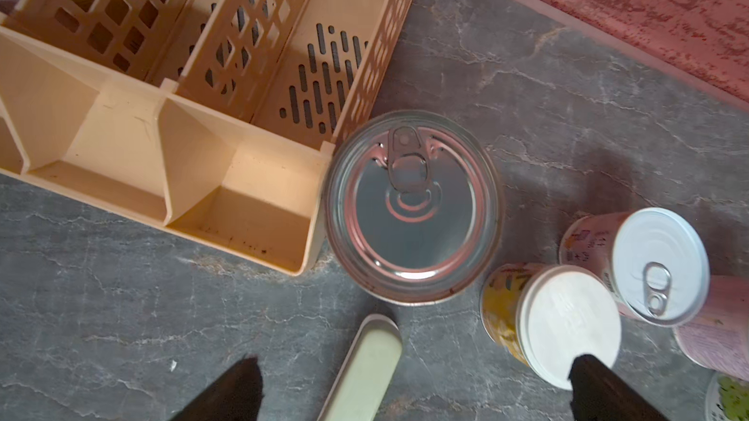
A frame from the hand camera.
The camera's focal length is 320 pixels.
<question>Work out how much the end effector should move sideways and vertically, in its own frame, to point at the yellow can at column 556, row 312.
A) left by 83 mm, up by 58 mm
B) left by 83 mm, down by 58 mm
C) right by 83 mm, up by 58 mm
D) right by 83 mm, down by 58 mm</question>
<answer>D) right by 83 mm, down by 58 mm</answer>
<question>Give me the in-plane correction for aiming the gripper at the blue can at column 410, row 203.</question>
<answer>left by 3 mm, up by 13 mm</answer>
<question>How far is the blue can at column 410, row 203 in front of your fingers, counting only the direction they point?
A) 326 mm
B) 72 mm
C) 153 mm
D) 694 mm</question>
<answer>B) 72 mm</answer>
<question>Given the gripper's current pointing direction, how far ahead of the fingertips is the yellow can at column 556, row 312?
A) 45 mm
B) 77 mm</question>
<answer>B) 77 mm</answer>
